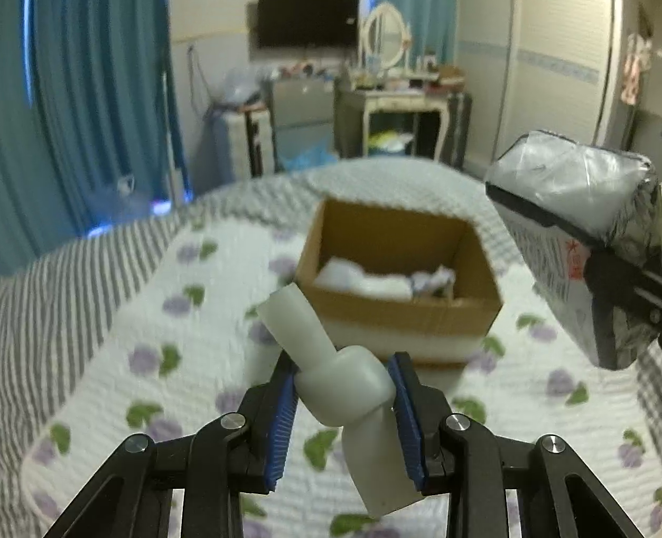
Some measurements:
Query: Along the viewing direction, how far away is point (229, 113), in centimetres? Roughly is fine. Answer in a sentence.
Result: Point (229, 113) sits 164 cm from the camera.
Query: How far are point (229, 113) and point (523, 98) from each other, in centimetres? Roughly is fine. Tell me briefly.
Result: Straight-line distance, point (229, 113) to point (523, 98): 205 cm.
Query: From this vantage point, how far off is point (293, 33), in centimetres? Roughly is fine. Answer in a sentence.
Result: The depth of point (293, 33) is 172 cm.
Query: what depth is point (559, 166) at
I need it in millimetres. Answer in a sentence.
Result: The distance from the camera to point (559, 166) is 111 mm.
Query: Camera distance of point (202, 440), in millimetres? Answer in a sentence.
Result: The camera is separated from point (202, 440) by 70 mm.
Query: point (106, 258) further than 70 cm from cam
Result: Nope
